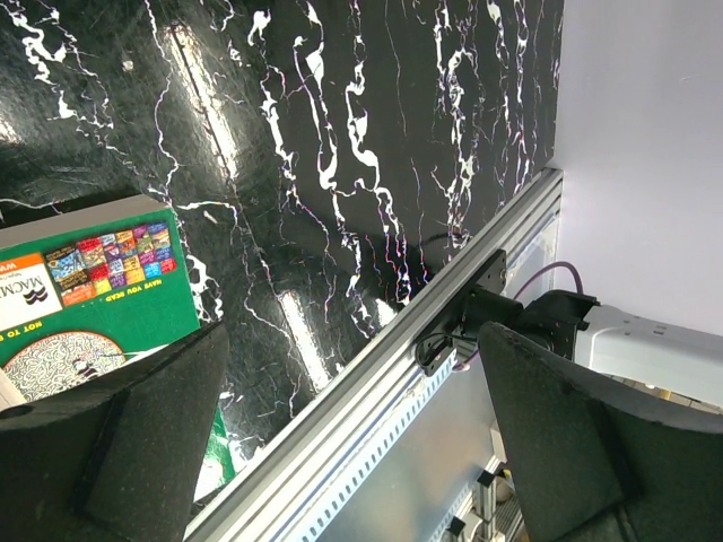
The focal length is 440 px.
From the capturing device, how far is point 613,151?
63.5 centimetres

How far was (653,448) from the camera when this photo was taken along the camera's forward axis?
0.063m

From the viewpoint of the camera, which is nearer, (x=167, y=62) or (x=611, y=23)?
(x=167, y=62)

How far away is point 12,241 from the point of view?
181 millimetres

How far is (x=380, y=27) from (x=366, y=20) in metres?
0.015

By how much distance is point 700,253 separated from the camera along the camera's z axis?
25.39 inches

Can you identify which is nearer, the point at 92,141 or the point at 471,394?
the point at 92,141

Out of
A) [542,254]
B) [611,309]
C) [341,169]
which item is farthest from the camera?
[542,254]

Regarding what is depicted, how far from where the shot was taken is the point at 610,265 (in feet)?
2.462

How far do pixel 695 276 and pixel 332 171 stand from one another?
63.6cm

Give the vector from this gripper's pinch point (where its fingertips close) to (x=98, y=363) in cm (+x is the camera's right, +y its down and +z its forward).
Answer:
(-12.8, 2.4, 6.5)

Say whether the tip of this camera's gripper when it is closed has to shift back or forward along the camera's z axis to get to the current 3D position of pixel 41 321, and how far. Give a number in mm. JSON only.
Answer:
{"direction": "forward", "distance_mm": 42}

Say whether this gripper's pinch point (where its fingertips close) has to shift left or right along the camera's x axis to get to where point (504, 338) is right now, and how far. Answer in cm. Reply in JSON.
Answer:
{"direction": "right", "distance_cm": 4.3}

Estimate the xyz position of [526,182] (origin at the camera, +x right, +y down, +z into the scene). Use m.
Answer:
(0.230, -0.131, 0.617)

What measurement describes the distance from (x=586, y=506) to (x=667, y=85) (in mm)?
639

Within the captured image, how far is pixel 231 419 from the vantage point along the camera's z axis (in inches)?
12.85

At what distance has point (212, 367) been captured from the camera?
12.9cm

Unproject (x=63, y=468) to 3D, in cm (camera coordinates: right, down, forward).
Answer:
(-4.5, 2.9, 6.5)

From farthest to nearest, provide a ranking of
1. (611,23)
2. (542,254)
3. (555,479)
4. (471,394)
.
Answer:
1. (542,254)
2. (471,394)
3. (611,23)
4. (555,479)

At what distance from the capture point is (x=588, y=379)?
0.308 feet

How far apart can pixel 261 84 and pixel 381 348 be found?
0.285 m

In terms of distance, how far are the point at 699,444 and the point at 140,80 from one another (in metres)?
0.252

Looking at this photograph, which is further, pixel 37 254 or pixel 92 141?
pixel 92 141

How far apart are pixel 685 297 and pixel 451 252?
0.461m

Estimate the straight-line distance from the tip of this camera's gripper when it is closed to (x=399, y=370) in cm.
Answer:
36.1

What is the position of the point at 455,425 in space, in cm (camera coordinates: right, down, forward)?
(14.2, 23.0, 67.4)

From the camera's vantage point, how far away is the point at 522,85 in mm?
522
